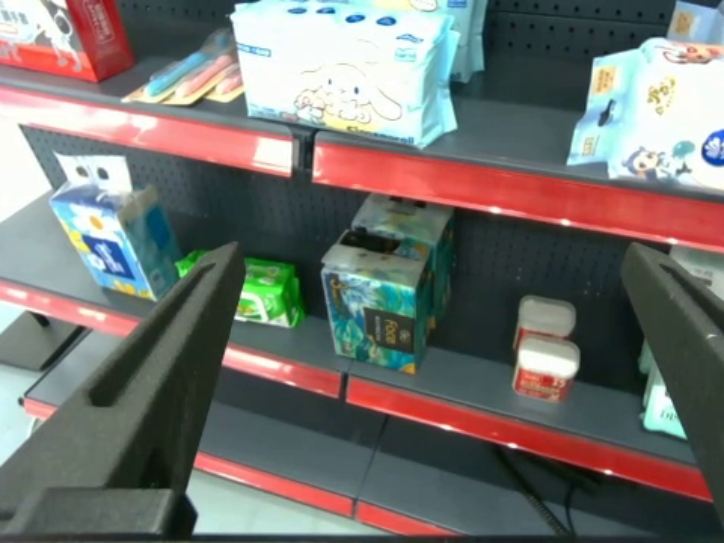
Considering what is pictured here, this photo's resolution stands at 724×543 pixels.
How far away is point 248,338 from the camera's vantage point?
80.9 centimetres

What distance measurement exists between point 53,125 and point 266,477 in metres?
0.71

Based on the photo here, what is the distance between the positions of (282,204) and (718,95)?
70.7 cm

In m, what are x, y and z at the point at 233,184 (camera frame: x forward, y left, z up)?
(0.941, 0.236, 0.159)

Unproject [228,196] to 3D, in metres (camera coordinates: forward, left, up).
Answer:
(0.964, 0.250, 0.140)

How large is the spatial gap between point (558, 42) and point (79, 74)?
23.27 inches

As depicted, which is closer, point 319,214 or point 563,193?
point 563,193

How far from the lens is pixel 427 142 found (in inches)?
18.90

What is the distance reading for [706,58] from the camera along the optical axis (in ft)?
1.20

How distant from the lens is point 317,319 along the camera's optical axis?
831 millimetres

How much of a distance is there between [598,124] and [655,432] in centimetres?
47.7

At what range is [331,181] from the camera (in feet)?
1.67

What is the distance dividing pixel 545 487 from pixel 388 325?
549 mm

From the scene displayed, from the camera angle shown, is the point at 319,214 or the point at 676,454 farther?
the point at 319,214

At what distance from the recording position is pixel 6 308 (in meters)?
1.46

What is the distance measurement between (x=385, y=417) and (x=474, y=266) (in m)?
0.40

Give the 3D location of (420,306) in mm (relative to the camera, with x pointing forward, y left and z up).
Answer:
(679, -82, -51)

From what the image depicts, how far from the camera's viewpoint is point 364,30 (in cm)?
45.1

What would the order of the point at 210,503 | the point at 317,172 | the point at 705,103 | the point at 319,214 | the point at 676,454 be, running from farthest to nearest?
1. the point at 210,503
2. the point at 319,214
3. the point at 676,454
4. the point at 317,172
5. the point at 705,103

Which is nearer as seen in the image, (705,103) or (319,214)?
(705,103)

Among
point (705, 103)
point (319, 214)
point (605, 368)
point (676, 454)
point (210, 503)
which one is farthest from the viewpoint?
point (210, 503)

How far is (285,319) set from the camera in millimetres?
804

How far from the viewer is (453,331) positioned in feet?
2.65
